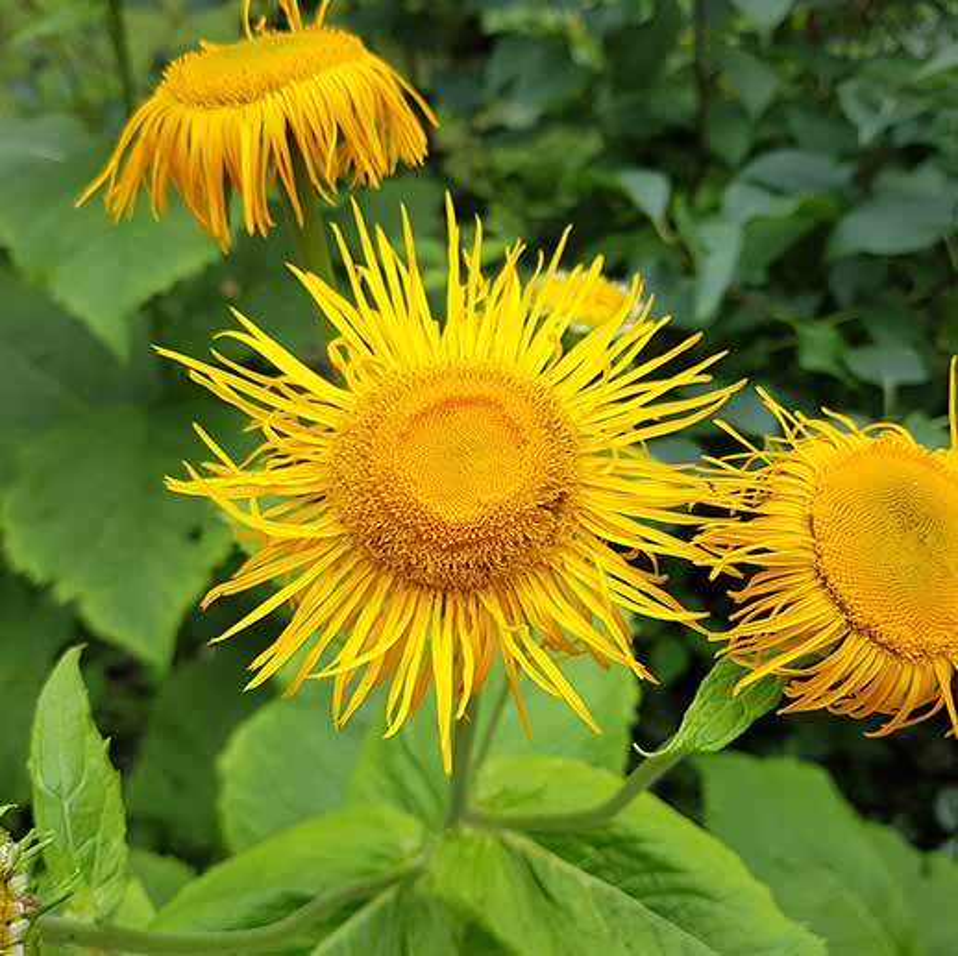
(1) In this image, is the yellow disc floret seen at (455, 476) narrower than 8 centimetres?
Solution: yes
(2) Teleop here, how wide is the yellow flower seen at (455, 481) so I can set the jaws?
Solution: about 8.0 centimetres
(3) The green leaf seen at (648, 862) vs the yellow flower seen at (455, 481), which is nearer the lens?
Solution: the yellow flower
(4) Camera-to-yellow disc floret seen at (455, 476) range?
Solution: about 23.8 centimetres
